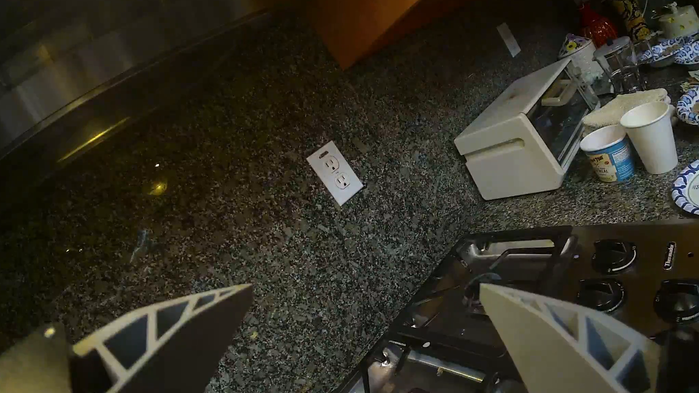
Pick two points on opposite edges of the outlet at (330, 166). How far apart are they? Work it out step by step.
True size ≈ 11.2 cm
Edges: (318, 149), (351, 196)
Size in pixels = √((351 − 318)² + (196 − 149)²) = 57 px
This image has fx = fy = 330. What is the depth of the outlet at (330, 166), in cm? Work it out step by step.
Depth = focal length × true size / size in pixels = 330 × 11.2 / 57 = 64.8 cm
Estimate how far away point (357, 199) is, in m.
0.666
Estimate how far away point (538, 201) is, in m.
0.700
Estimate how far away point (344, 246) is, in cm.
63.8
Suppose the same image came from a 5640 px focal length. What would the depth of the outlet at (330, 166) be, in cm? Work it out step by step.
Depth = focal length × true size / size in pixels = 5640 × 11.2 / 57 = 1108.2 cm
